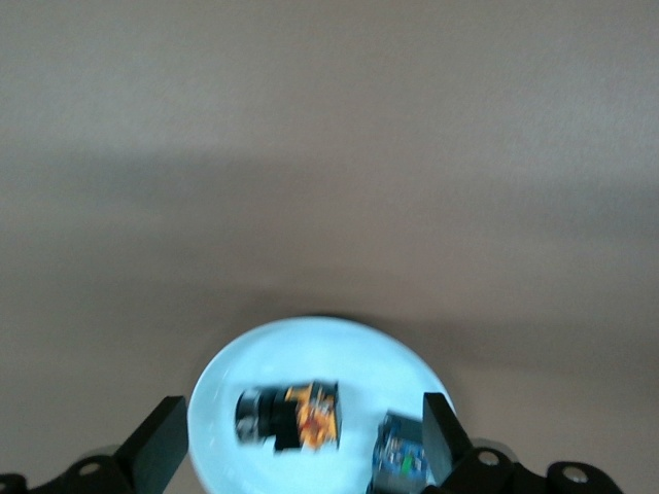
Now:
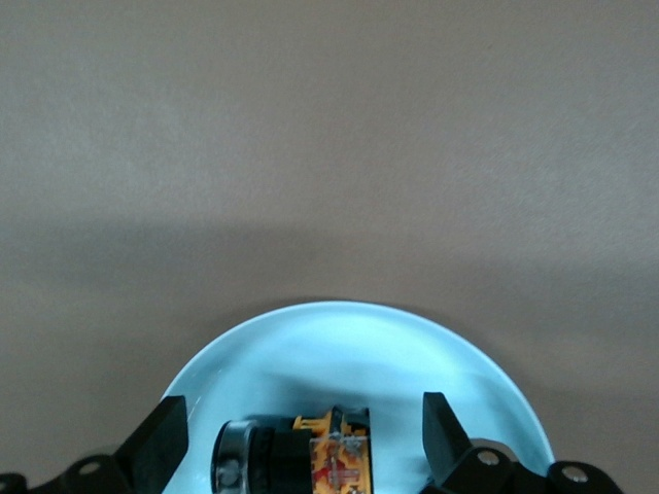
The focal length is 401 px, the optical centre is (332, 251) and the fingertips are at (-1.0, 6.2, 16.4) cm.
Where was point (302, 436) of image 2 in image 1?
[292, 402]
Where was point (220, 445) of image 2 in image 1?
[240, 407]
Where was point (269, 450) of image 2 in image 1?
[271, 411]
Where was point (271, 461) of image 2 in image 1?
[272, 418]
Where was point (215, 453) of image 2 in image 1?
[237, 412]
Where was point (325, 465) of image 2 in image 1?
[307, 420]
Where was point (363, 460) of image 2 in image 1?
[331, 417]
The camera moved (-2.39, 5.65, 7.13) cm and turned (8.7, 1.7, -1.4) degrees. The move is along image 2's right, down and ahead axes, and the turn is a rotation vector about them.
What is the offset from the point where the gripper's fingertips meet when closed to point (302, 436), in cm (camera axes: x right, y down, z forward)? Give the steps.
Same point in image 1: (292, 402)
Lens distortion: small
With the camera's turn undone = (292, 402) rotated by (-8.7, -1.7, 1.4) degrees = (272, 476)
Parallax in y = 476 - 436 = 40 px
Pixels from centre = 476 - 251 = 225 px
Depth = (focal length * move down - pixels from centre * move ahead) / parallax = (401 * 5.65 - 225 * 7.13) / 40 = (2265.65 - 1604.25) / 40 = 661.4 / 40 = 16.5 cm
Right of the camera = (x - centre x) * depth / focal length = (302 - 332) * 16.5 / 401 = -1.2 cm
Down from the camera = (y - centre y) * depth / focal length = (436 - 251) * 16.5 / 401 = 7.6 cm
From the fingertips = (right, down, depth) - fingertips = (-1.2, 7.6, 16.5) - (-1.0, 6.2, 16.4) = (-0.2, 1.4, 0.1) cm
Would closing now pinch that exact spot? maybe
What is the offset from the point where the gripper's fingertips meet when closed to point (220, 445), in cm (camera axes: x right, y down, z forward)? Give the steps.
Same point in image 1: (240, 407)
Lens distortion: small
With the camera's turn undone = (240, 407) rotated by (-8.7, -1.7, 1.4) degrees = (215, 481)
Parallax in y = 481 - 445 = 36 px
Pixels from centre = 481 - 251 = 230 px
Depth = (focal length * move down - pixels from centre * move ahead) / parallax = (401 * 5.65 - 230 * 7.13) / 36 = (2265.65 - 1639.9) / 36 = 625.75 / 36 = 17.4 cm
Right of the camera = (x - centre x) * depth / focal length = (220 - 332) * 17.4 / 401 = -4.9 cm
Down from the camera = (y - centre y) * depth / focal length = (445 - 251) * 17.4 / 401 = 8.4 cm
From the fingertips = (right, down, depth) - fingertips = (-4.9, 8.4, 17.4) - (-1.0, 6.2, 16.4) = (-3.9, 2.2, 1.0) cm
Would closing now pinch that exact spot? no
